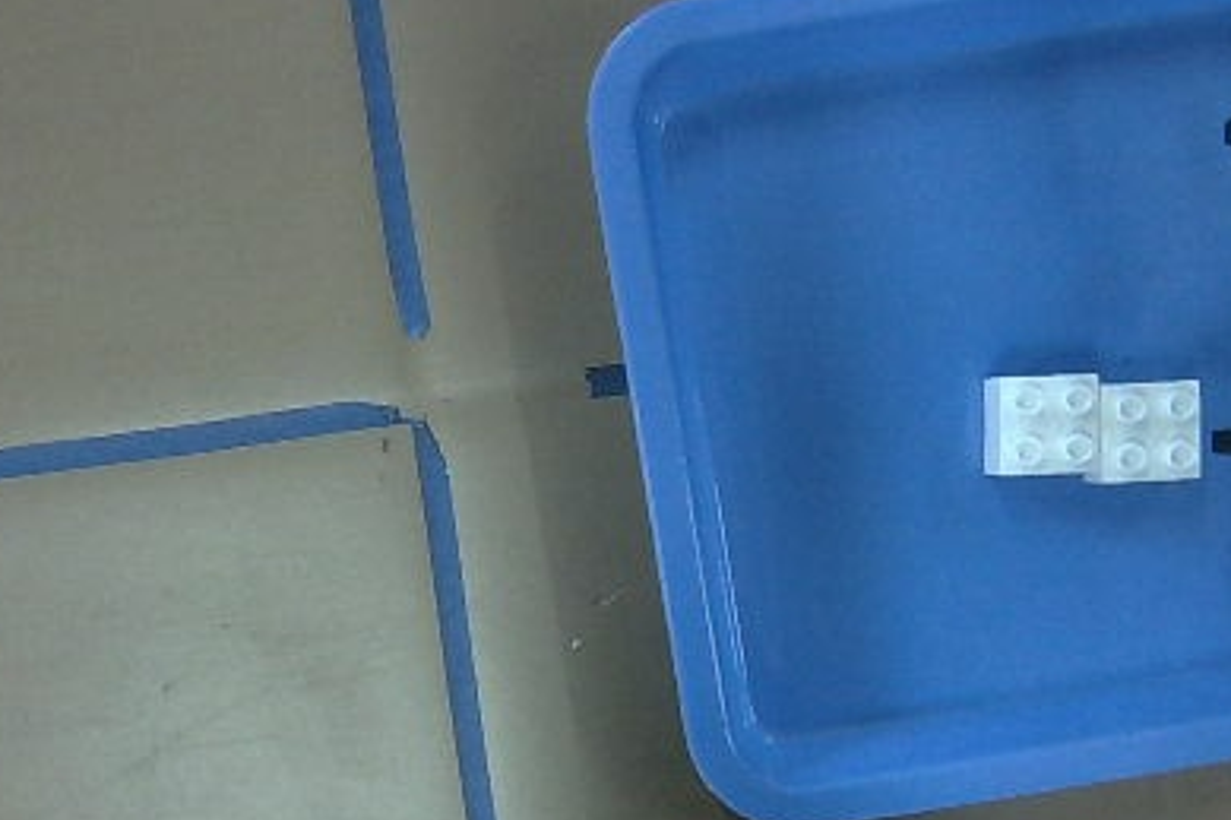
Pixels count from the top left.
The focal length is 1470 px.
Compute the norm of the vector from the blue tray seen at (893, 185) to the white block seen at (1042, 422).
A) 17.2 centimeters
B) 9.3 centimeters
B)
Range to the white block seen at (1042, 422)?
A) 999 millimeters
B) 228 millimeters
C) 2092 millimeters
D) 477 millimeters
D)
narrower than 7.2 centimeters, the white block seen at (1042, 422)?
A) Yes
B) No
A)
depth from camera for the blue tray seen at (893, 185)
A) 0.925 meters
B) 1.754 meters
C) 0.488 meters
C)
